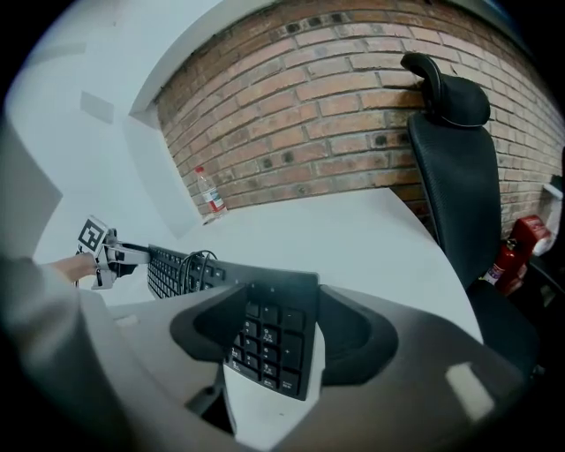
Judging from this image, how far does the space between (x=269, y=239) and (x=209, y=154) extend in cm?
44.9

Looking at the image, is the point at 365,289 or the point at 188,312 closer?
the point at 188,312

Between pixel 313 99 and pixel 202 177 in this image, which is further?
pixel 202 177

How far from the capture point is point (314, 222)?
1.048 feet

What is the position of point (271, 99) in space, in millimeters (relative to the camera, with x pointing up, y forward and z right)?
(370, 320, -32)

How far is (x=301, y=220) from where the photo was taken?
0.343 meters

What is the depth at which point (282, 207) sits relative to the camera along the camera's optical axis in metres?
0.447

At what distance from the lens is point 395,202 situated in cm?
28.0

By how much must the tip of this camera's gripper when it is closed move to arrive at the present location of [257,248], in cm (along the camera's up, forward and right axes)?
(-0.7, 19.1, -4.9)

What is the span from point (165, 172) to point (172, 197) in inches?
5.22

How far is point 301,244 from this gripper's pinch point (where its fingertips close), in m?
0.167

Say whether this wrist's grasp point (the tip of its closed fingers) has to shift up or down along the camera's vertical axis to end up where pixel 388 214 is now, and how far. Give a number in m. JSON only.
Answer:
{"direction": "up", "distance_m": 0.068}

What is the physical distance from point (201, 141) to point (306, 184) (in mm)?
462

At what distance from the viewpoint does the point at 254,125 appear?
14.91 inches

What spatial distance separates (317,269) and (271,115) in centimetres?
43.9

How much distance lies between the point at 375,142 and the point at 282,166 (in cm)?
29.9

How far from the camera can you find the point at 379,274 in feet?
0.516

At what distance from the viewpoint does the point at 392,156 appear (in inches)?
12.10

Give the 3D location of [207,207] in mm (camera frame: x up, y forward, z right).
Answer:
(73, 651, -396)

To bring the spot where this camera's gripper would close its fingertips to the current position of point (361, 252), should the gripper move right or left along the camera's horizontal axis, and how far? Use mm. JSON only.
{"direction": "right", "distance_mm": 138}

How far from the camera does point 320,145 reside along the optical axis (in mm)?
360

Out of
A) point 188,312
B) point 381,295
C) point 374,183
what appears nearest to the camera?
point 188,312

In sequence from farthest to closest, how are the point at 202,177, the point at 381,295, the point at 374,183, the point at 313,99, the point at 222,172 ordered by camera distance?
the point at 222,172 → the point at 202,177 → the point at 374,183 → the point at 313,99 → the point at 381,295

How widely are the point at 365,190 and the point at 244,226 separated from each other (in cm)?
40.6

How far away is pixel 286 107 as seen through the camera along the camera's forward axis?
0.325 metres

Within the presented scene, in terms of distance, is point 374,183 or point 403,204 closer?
point 403,204

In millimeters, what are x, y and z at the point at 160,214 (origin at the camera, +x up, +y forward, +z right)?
(37, 510, -582)
